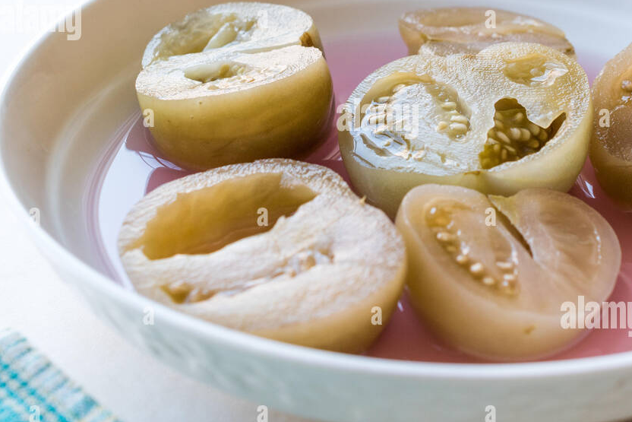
Not the pixel distance, the real one: how far is the pickled green tomato half at pixel (x=268, y=254) from the spot at pixel (x=297, y=39)? [centimetres] Answer in JSON.
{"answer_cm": 9.2}
Distance from the spot at pixel (x=380, y=299) to the spot at pixel (x=444, y=290)? [centimetres] Answer in JSON.
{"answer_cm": 1.6}
What's the distance to the pickled green tomato half at pixel (x=268, y=254) from the camera position? [centimetres] Answer in JSON.
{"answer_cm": 29.3}
How much distance separates the camera from the spot at pixel (x=444, y=290)? [centimetres] Answer in JSON.
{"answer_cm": 28.8}
depth from camera for the spot at pixel (x=538, y=126)
[centimetres] Answer in JSON.
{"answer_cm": 33.0}
